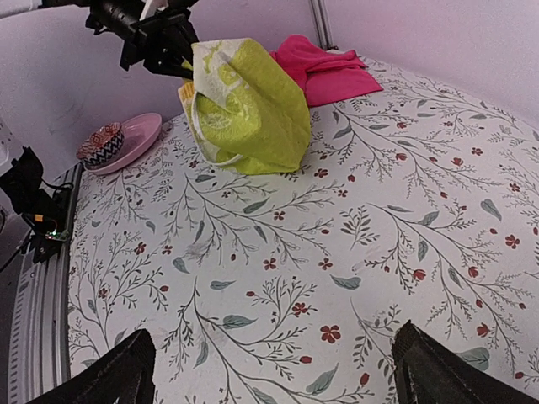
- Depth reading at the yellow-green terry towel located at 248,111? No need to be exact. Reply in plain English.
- The depth is 281 millimetres.
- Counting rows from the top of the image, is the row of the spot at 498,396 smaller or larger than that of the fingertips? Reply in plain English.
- The row number is larger for the spot at 498,396.
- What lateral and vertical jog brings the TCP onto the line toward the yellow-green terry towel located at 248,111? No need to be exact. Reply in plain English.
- 23 millimetres to the left and 49 millimetres up, roughly.
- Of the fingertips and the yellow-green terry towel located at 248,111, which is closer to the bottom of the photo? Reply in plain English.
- The fingertips are closer to the bottom edge than the yellow-green terry towel located at 248,111.
